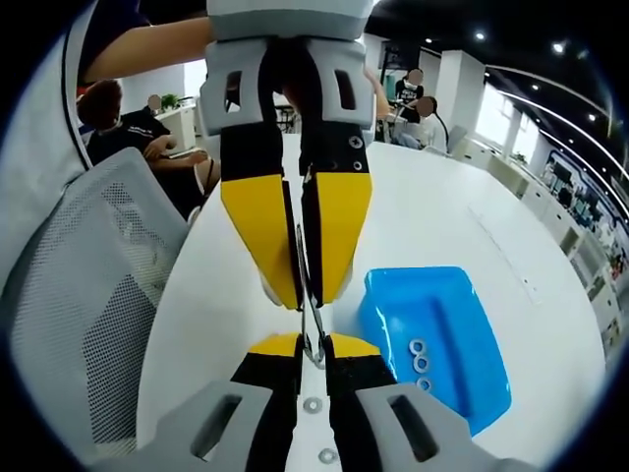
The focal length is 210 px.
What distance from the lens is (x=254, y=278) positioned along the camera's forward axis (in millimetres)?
222

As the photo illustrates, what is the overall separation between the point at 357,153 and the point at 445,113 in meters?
4.470

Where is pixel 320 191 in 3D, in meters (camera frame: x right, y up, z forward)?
(0.001, 0.016, 0.068)

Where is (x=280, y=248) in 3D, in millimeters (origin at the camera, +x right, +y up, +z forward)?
(-12, -3, 68)

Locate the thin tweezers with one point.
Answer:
(316, 317)

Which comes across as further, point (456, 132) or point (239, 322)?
point (456, 132)

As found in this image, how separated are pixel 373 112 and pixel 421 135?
2.202 meters

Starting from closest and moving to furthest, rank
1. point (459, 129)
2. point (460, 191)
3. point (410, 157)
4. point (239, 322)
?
point (239, 322) → point (460, 191) → point (410, 157) → point (459, 129)

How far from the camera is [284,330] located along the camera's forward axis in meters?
0.182

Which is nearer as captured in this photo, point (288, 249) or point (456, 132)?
point (288, 249)

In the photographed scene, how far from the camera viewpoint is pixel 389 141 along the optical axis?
2.025m

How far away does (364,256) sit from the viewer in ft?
0.869

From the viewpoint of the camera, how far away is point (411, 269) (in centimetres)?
18.2

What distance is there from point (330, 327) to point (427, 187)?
44.1 cm

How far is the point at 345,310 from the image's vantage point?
0.205 meters

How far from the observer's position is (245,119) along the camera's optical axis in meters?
0.063

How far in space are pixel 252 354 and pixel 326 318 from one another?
0.129 meters

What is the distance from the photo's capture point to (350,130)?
7.1 centimetres
